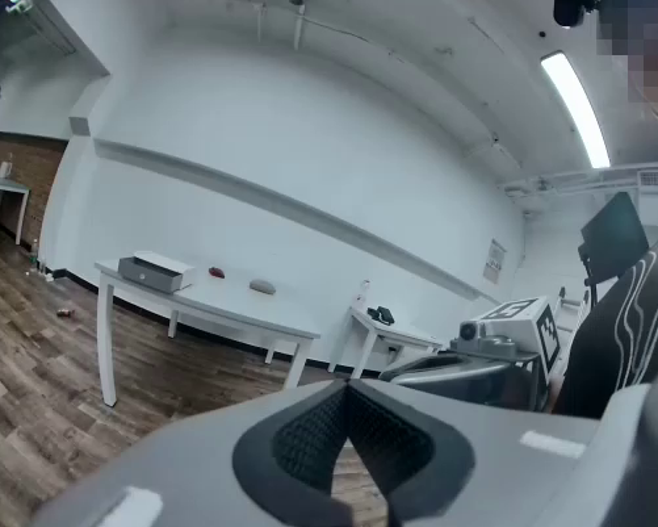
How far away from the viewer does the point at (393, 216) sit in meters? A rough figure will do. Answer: About 1.7 meters from the camera.
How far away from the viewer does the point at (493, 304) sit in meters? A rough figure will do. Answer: About 2.2 meters from the camera.
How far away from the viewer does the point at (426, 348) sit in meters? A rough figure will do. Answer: About 1.4 meters from the camera.
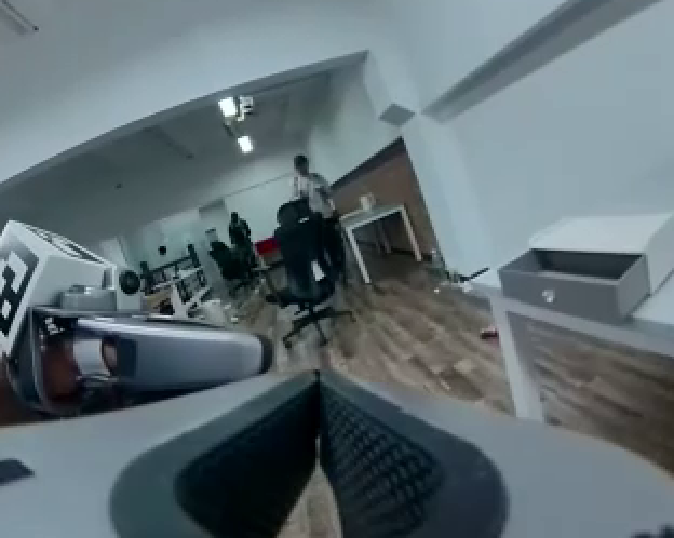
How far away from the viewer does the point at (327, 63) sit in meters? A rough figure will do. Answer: About 2.2 meters from the camera.
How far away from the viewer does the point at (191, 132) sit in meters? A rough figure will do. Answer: About 4.6 meters from the camera.
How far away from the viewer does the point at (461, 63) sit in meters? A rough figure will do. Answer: About 1.6 meters from the camera.
